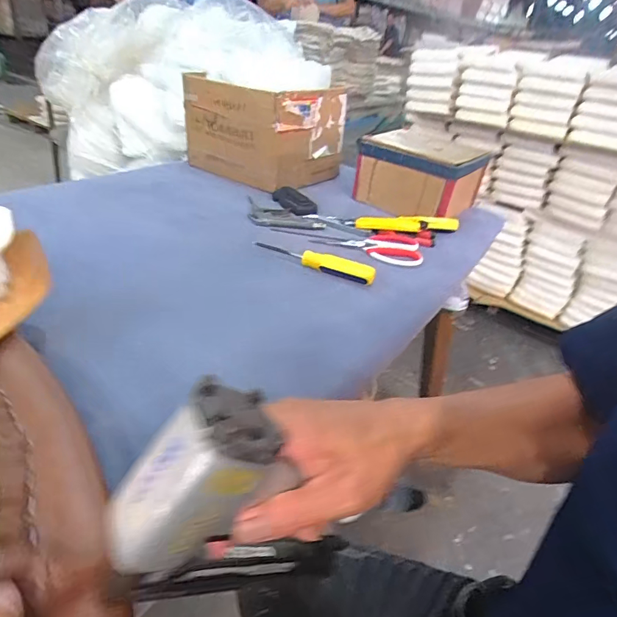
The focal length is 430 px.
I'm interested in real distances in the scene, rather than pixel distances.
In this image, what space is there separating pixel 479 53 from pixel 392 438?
168.5 centimetres

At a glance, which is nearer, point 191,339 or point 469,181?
point 191,339

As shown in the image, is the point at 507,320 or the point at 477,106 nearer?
the point at 477,106

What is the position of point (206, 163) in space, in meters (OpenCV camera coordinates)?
(-0.241, -0.343, 1.005)

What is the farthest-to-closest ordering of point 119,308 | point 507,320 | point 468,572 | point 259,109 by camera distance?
point 507,320 > point 468,572 > point 259,109 > point 119,308

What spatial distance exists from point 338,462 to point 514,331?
6.130 feet

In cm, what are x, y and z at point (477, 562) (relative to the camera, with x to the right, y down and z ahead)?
(41.8, 62.8, 105.5)

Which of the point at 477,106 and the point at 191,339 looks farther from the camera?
the point at 477,106

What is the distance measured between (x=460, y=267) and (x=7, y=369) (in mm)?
663

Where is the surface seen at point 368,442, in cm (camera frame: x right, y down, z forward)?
(3.4, 7.7, 24.4)

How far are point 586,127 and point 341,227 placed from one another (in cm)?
116.9

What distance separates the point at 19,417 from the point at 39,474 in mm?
53

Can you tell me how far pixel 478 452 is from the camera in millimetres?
300

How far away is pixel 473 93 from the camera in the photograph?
151.5 cm

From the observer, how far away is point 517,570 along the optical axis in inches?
39.99

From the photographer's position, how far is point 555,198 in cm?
157.4

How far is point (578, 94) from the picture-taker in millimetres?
1384

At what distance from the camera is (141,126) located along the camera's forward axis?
62.81 inches

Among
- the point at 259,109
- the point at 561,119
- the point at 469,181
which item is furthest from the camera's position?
the point at 561,119

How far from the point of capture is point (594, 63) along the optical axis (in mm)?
1329

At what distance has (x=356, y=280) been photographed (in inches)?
24.74

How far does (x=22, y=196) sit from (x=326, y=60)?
148.8 cm

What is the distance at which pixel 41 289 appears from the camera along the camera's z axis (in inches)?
17.19
